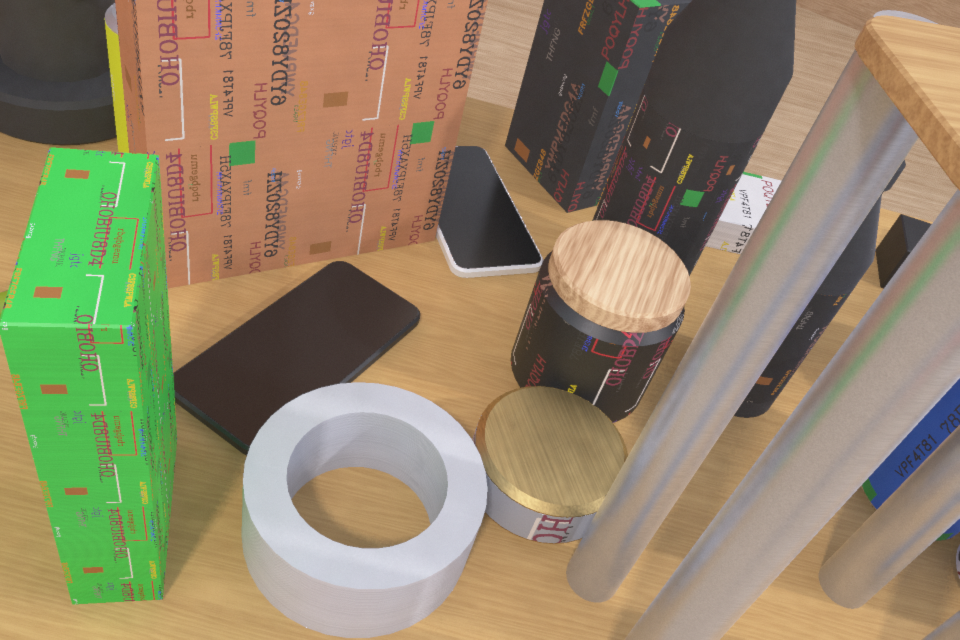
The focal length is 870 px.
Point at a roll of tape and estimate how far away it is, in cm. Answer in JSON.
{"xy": [338, 572], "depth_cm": 37.2}
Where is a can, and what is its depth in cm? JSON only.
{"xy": [547, 462], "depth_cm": 45.3}
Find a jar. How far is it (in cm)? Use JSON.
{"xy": [602, 315], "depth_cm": 45.8}
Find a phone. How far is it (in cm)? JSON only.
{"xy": [482, 221], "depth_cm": 62.6}
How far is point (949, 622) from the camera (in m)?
0.39
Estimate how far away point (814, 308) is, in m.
0.48
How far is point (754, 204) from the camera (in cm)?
67.9
